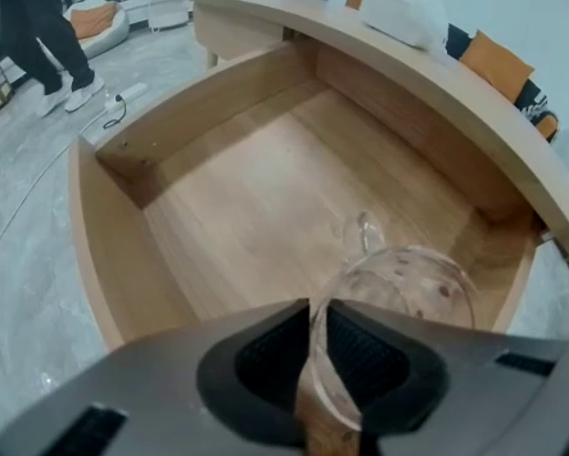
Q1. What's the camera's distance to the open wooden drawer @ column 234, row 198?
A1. 18.8 cm

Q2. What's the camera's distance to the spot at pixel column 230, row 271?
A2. 17.1 cm

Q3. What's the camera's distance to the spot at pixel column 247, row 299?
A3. 16.3 cm

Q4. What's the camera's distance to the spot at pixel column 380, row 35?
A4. 13.3 cm

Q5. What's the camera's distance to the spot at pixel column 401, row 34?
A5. 13.2 cm

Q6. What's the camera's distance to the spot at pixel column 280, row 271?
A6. 16.7 cm

